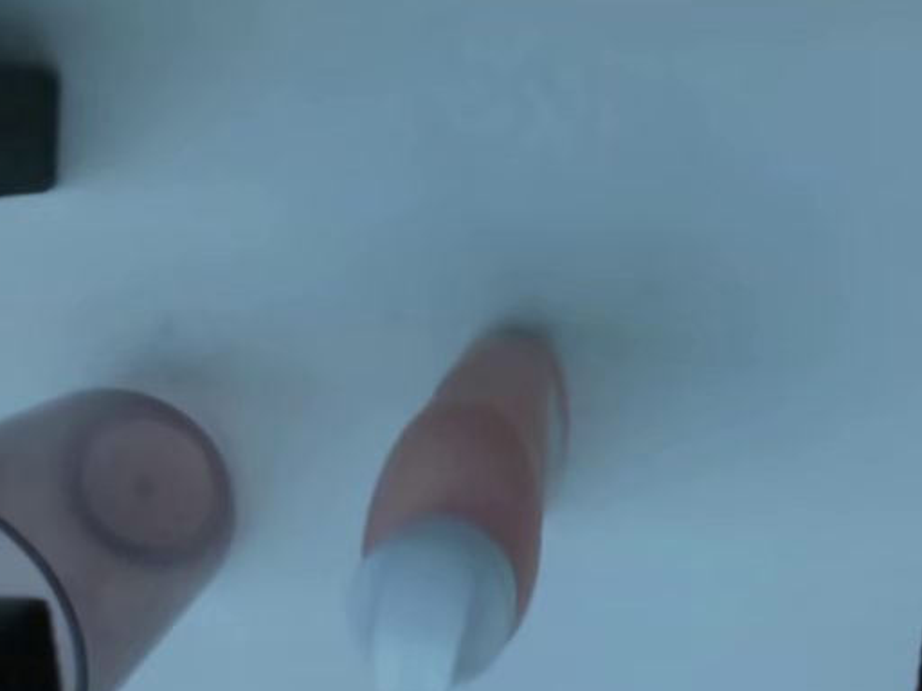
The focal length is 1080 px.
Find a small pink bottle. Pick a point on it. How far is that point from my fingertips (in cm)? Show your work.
Where the fingertips would meet: at (503, 653), depth ≈ 12.0 cm
Small pink bottle: at (447, 574), depth ≈ 16.2 cm
Forward = object depth - fingertip depth = 16.2 - 12.0 = 4.2 cm
Right of the fingertips ≈ -0.7 cm
Down from the fingertips ≈ -0.1 cm
Distance = √(forward² + right² + down²) = √(4.2² + (-0.7)² + (-0.1)²) = 4.3 cm
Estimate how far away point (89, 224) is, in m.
0.283
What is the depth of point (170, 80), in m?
0.272
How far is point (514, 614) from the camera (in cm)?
17.2
